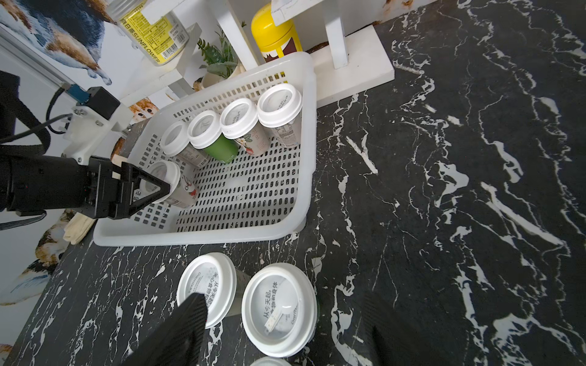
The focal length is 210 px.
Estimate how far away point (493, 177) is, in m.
0.225
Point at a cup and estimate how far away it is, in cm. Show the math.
Position in the image: (243, 128)
Edges: (225, 136), (259, 123)
Size in the image = √((259 - 225)² + (136 - 123)²) = 36 px
Real size ≈ 6.0 cm
Depth = focal length × real size / size in the image = 210 × 6.0 / 36 = 35.0 cm
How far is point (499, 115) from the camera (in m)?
0.252
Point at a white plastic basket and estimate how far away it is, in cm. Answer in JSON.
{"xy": [255, 192], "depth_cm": 35.2}
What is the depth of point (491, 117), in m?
0.254
